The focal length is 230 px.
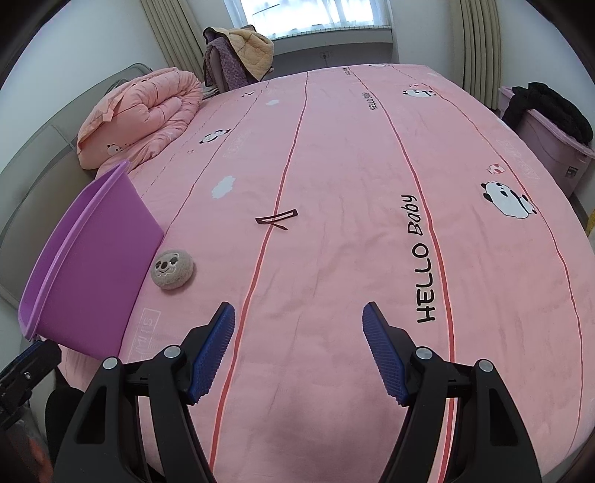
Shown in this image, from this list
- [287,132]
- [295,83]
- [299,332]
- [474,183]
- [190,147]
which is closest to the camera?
[299,332]

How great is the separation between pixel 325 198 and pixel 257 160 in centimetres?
23.8

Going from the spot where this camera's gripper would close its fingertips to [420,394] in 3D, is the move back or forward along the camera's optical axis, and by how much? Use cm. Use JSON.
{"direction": "back", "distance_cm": 7.6}

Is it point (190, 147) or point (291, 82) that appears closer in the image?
point (190, 147)

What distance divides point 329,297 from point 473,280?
0.188m

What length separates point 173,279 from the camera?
0.999ft

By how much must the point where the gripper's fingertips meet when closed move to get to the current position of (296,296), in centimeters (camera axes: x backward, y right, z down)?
(-14.7, -0.4, 1.6)

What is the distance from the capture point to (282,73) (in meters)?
2.089

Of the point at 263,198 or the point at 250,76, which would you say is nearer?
the point at 263,198

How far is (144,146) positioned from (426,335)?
3.959 feet

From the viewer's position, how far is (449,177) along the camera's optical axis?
1.066 ft

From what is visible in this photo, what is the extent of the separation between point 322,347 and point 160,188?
2.122ft

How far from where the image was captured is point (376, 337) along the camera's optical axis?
9.6 cm

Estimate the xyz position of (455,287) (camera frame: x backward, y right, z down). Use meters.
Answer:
(-0.227, 0.189, 0.041)

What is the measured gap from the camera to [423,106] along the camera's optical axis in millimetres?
514

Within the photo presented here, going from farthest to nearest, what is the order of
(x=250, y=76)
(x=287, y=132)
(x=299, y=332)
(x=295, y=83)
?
(x=250, y=76), (x=295, y=83), (x=287, y=132), (x=299, y=332)

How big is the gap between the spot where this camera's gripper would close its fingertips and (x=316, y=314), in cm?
13.4

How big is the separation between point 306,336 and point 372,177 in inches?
11.24

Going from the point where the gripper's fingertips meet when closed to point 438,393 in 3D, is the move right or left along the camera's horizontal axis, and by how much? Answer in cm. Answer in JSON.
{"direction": "right", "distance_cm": 4.3}

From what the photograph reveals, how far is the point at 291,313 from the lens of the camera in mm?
265

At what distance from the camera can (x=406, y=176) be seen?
0.350 meters

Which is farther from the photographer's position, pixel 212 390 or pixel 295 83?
pixel 295 83

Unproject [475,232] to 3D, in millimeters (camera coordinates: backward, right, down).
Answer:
(-254, 251, -30)

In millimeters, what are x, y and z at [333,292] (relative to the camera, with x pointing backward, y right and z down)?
(-268, 41, 46)

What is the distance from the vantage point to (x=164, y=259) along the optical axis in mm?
316

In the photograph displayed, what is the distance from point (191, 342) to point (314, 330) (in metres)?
0.184

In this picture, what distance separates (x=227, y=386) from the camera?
22.6 cm
